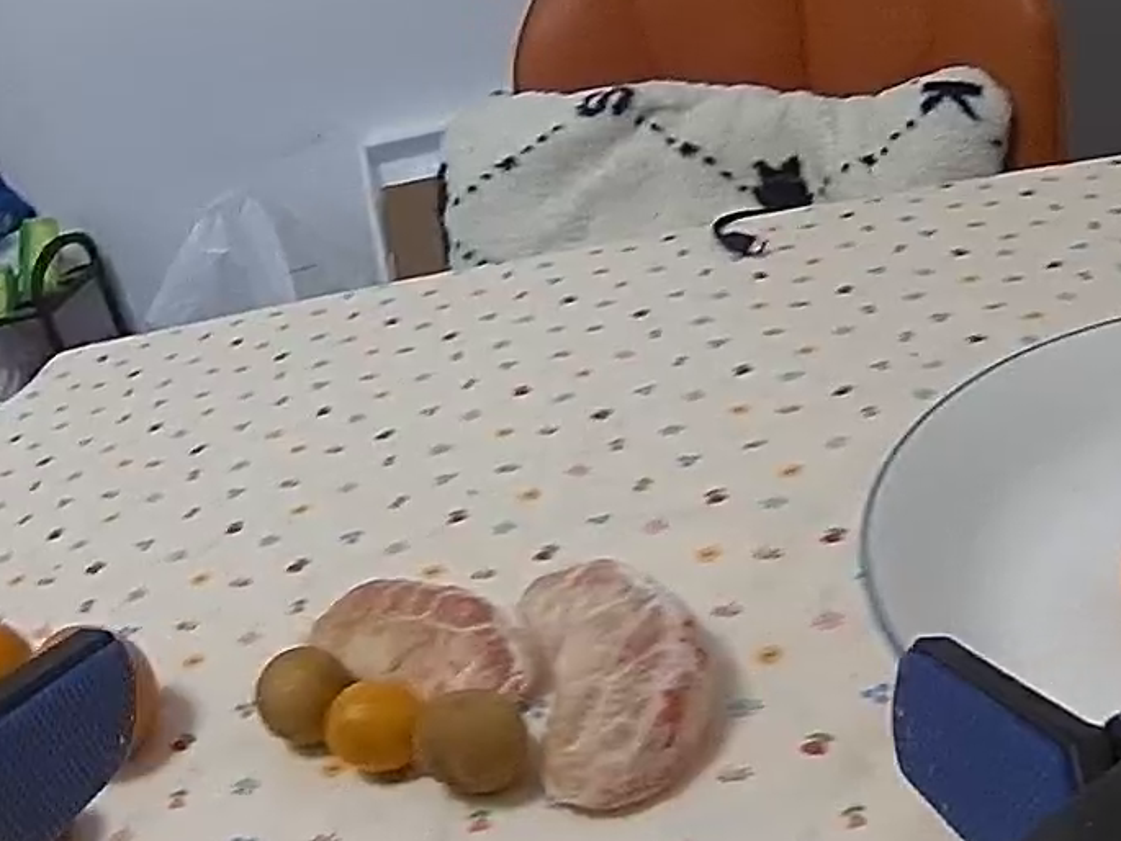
is the yellow-brown round fruit at 470,737 thinner than 5 cm across
A: No
B: Yes
Answer: B: Yes
For the log: distance between the kiwi at 297,684 and the yellow-brown round fruit at 470,737?
A: 5.8 cm
B: 11.6 cm
Answer: A: 5.8 cm
If I'm looking through this camera, how far away is the kiwi at 297,684?
A: 30.8 cm
B: 15.3 cm
Answer: A: 30.8 cm
